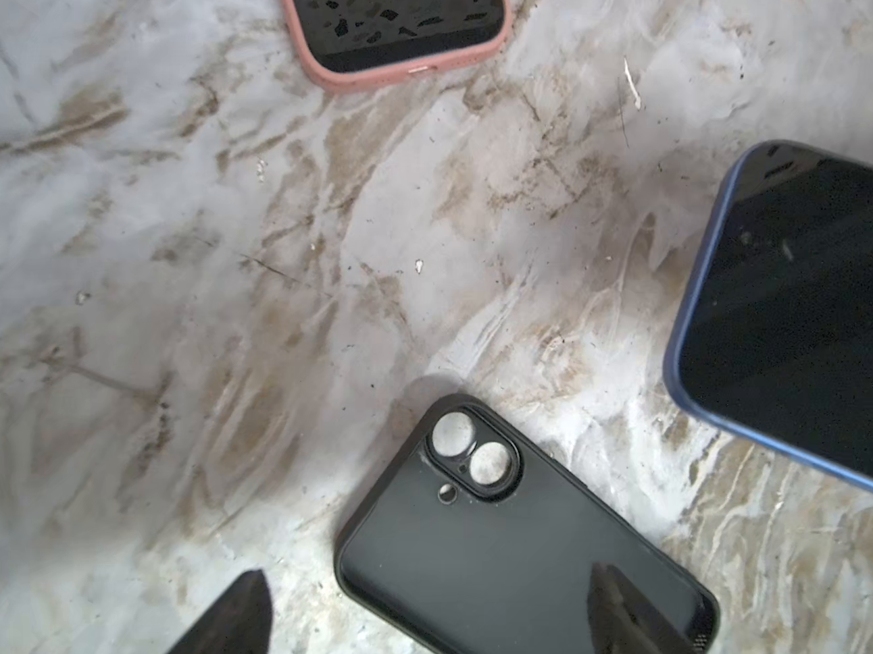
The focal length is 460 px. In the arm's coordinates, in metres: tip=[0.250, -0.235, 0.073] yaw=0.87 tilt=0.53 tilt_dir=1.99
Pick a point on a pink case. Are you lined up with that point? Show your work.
Pink case: pixel (340, 82)
Going straight down, the gripper lands at: (381, 498)
Gap right in the picture ≈ -0.014 m
Gap up in the picture ≈ 0.127 m
Picture right, in the arm's axes = (cos(yaw), sin(yaw)) = (cos(0.87), sin(0.87)) = (0.645, 0.764)
Picture up, in the arm's axes = (-sin(yaw), cos(yaw)) = (-0.764, 0.645)
Move = gap right × picture right + gap up × picture up = -0.014 × (0.645, 0.764) + 0.127 × (-0.764, 0.645) = (-0.106, 0.071) m
New position = tip + move = (0.250, -0.235) + (-0.106, 0.071) = (0.144, -0.164) m
Distance to move = √((-0.106)² + 0.071²) = 0.128 m
Lined up (within 0.02 m)? 0.128 ≥ 0.02, so no
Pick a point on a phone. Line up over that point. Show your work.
Phone: pixel (474, 538)
Going straight down, the gripper lands at: (381, 498)
Gap right in the picture ≈ 0.035 m
Gap up in the picture ≈ -0.018 m
Picture right, in the arm's axes = (cos(yaw), sin(yaw)) = (cos(0.87), sin(0.87)) = (0.645, 0.764)
Picture up, in the arm's axes = (-sin(yaw), cos(yaw)) = (-0.764, 0.645)
Move = gap right × picture right + gap up × picture up = 0.035 × (0.645, 0.764) + (-0.018) × (-0.764, 0.645) = (0.036, 0.015) m
New position = tip + move = (0.250, -0.235) + (0.036, 0.015) = (0.286, -0.220) m
Distance to move = √(0.036² + 0.015²) = 0.039 m
Lined up before the move (within 0.02 m)? 0.039 ≥ 0.02, so no
